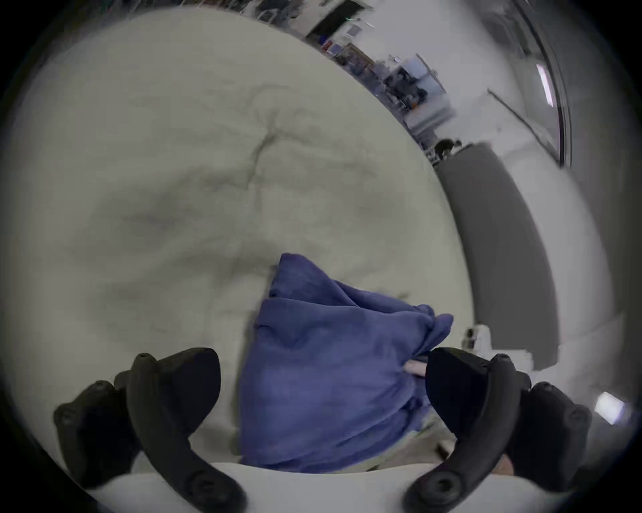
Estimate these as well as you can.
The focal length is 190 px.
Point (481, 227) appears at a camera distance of 83 cm.
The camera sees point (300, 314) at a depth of 15 cm.
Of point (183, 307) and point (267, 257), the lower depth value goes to point (183, 307).
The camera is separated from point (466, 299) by 66 cm.
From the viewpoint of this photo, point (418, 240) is 39 cm away.
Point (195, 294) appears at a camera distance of 11 cm.
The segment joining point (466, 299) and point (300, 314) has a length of 84 cm.
